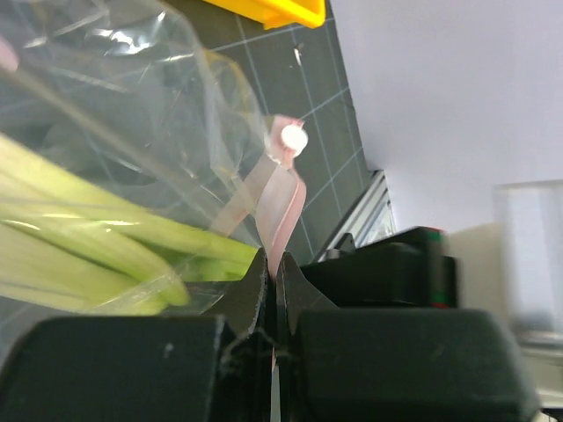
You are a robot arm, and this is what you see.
From this vantage point, how far off is the surface at (251,303)? (Unit: cm)
8.7 centimeters

Determine whether the surface at (174,330) or the surface at (69,25) is closer to the camera.
the surface at (174,330)

Let me know the depth of the surface at (258,95). (Unit: cm)
39.1 centimeters

Which is at a greater distance from the camera, the surface at (130,173) or the surface at (443,372)?
the surface at (130,173)

the depth at the surface at (248,314)? (Unit: cm)
8.0 centimeters

